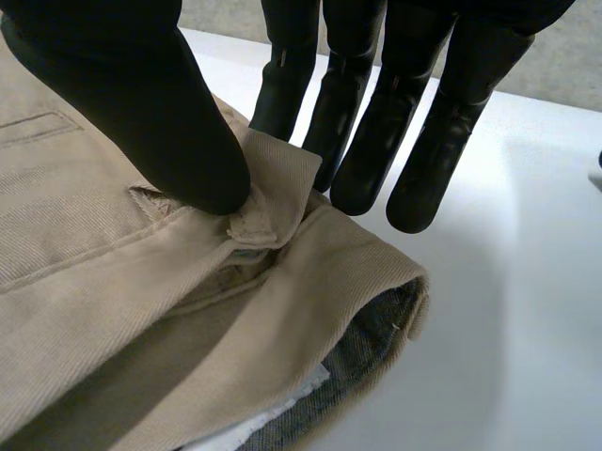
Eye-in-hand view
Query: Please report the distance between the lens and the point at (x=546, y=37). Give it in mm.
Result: The z-distance from the camera to the point at (x=546, y=37) is 408 millimetres.
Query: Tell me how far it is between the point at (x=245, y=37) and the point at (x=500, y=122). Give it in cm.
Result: A string stretched from the point at (x=245, y=37) to the point at (x=500, y=122) would measure 44.7 centimetres.
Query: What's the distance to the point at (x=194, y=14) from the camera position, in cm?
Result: The estimated depth of the point at (x=194, y=14) from the camera is 64.6 centimetres.
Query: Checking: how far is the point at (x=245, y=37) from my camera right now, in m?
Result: The estimated depth of the point at (x=245, y=37) from the camera is 0.611 metres.
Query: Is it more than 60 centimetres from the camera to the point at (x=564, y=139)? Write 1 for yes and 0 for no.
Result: 0
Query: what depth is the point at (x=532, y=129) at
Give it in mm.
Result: In camera coordinates, the point at (x=532, y=129) has a depth of 323 millimetres.
